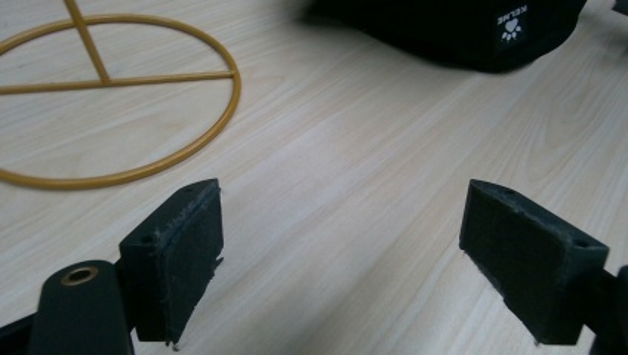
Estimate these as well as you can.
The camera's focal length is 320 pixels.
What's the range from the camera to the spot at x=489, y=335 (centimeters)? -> 14.2
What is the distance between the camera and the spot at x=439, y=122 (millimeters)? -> 223
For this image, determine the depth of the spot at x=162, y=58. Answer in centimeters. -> 22.4
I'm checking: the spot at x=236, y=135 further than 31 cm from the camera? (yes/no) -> no
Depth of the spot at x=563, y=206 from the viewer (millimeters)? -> 192
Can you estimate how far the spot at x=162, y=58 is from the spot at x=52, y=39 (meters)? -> 0.076
